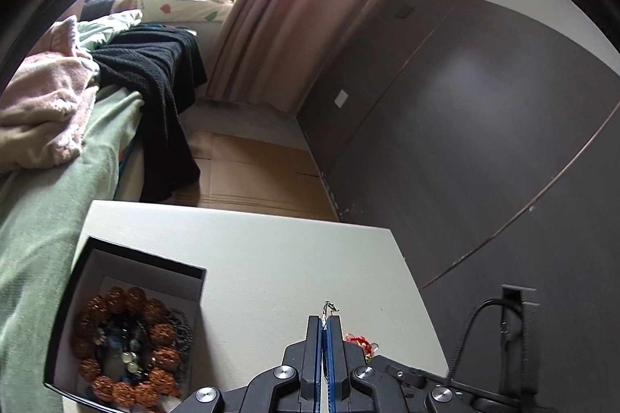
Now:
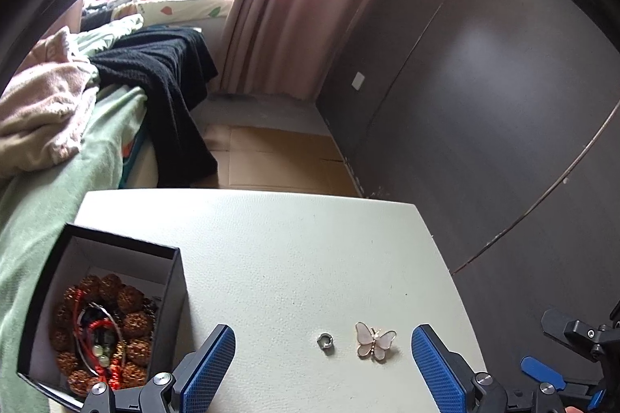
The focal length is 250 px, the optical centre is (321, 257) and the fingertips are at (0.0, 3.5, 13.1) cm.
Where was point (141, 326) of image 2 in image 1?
[170, 335]
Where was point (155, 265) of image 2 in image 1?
[176, 281]
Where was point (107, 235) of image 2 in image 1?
[128, 250]
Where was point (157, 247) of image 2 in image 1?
[182, 266]
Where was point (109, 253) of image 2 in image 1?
[126, 266]
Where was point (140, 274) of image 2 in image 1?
[158, 287]
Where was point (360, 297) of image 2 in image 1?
[344, 311]
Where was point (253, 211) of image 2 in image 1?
[251, 231]
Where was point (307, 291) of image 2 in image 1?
[301, 306]
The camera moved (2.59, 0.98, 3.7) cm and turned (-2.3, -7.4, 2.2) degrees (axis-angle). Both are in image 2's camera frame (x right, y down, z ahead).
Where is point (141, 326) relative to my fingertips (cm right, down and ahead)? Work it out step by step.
Match in image 1: (170, 335)
Lens distortion: too large to triangulate
Estimated depth ≈ 11.9 cm
Right of the camera ≈ -11.0 cm
Down from the camera ≈ 4.2 cm
From the fingertips = (right, down, depth) - fingertips = (-11.0, 4.2, 11.9) - (0.0, 3.5, 13.1) = (-11.0, 0.7, -1.2) cm
Would the fingertips close on that exact spot? no
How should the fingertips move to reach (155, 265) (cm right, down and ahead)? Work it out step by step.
Match in image 1: (176, 281)
Lens distortion: too large to triangulate
Estimated depth ≈ 14.5 cm
Right of the camera ≈ -11.5 cm
Down from the camera ≈ 0.5 cm
From the fingertips = (right, down, depth) - fingertips = (-11.5, 0.5, 14.5) - (0.0, 3.5, 13.1) = (-11.5, -3.0, 1.4) cm
Would the fingertips close on that exact spot? no
